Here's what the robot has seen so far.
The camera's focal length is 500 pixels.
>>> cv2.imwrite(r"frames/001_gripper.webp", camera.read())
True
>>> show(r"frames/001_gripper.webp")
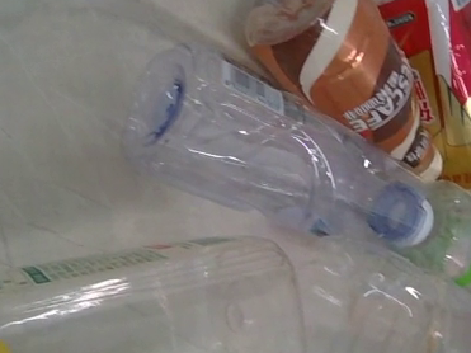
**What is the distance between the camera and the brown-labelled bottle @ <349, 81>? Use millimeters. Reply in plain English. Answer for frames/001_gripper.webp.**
The brown-labelled bottle @ <349, 81> sits about 230 millimetres away.

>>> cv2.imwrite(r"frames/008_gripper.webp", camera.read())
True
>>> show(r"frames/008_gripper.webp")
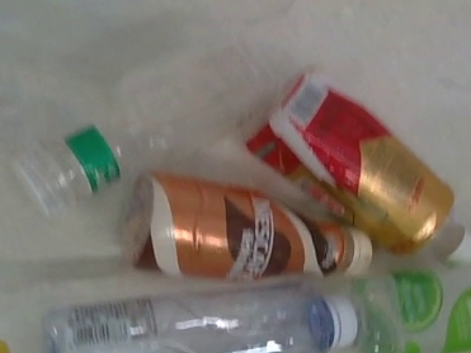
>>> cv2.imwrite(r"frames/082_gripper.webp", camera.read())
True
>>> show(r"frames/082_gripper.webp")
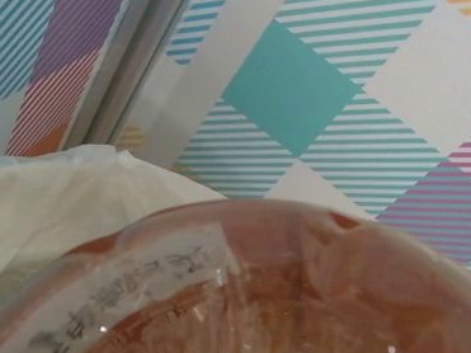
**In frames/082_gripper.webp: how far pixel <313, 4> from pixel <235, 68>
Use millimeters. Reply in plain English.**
Close to 86 millimetres.

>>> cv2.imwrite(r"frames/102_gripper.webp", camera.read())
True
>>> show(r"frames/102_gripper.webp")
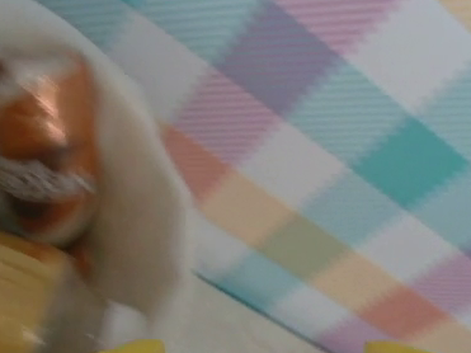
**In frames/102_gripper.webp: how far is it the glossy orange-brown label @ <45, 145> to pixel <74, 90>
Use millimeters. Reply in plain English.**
They're about 34 millimetres apart.

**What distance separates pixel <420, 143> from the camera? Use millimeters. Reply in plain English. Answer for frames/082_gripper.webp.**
Pixel <420, 143> sits about 389 millimetres away.

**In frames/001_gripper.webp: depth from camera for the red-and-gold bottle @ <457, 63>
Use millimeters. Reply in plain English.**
Around 292 millimetres.

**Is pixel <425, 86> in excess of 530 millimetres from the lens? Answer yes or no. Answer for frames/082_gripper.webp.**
No

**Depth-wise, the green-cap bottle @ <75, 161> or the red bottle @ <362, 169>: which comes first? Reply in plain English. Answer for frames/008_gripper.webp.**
It's the green-cap bottle.

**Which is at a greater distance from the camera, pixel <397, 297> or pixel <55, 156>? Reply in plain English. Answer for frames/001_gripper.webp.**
Pixel <397, 297> lies farther out.

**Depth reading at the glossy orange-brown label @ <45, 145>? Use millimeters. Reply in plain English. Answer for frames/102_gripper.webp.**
272 millimetres.

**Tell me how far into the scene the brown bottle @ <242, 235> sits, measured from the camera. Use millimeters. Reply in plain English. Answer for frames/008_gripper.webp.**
Around 281 millimetres.

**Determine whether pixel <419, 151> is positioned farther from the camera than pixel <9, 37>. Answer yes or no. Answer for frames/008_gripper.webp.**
Yes

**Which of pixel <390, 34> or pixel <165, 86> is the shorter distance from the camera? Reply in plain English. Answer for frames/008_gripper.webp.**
Pixel <165, 86> is nearer.

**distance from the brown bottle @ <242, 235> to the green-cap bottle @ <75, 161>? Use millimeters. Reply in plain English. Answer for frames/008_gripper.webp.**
roughly 100 millimetres

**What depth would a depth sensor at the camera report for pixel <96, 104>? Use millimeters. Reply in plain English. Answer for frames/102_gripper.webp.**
The camera is 301 millimetres from pixel <96, 104>.

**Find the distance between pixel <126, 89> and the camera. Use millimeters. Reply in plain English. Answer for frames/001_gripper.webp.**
Close to 211 millimetres.

